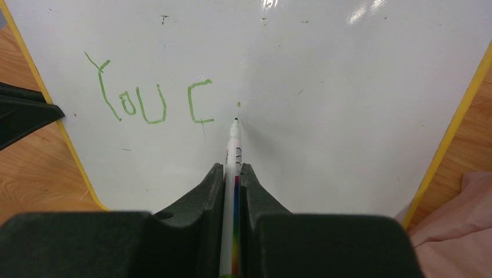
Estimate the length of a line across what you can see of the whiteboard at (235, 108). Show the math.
Actual size ≈ 33.1 cm
Edge pixels: (61, 108), (456, 108)
Size in pixels = 456 − 61 = 395 px
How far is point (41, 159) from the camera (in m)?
0.38
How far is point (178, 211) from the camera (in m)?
0.08
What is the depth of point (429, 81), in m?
0.17
